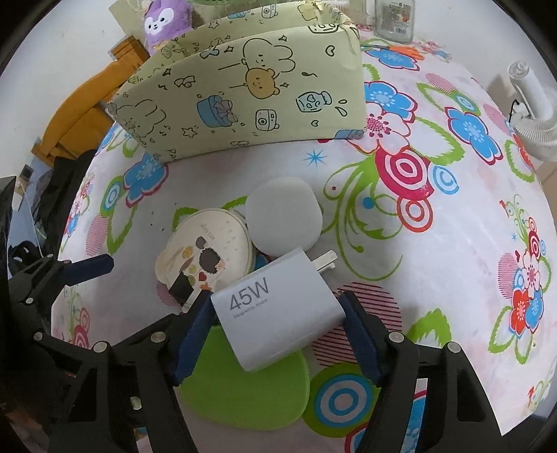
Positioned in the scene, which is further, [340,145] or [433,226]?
[340,145]

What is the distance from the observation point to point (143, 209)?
0.185 m

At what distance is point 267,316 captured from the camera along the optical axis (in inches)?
3.85

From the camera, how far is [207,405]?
4.27 inches

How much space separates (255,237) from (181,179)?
108 millimetres

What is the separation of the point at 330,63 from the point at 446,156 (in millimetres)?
130

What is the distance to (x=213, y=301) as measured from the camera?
104 millimetres

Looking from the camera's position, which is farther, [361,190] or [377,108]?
[377,108]

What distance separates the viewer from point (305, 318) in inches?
3.75

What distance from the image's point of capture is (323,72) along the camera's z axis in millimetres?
98

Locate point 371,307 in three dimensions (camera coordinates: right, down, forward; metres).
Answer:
(0.058, 0.042, 0.117)

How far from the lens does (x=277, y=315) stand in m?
0.097

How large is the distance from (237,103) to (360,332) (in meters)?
0.154

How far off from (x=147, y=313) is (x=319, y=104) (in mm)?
207

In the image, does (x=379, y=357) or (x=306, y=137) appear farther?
(x=306, y=137)

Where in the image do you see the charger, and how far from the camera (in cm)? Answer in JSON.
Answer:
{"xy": [279, 314], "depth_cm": 9.8}

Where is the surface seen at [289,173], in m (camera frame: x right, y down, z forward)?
(0.010, -0.050, 0.159)

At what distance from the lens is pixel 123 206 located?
7.76 inches
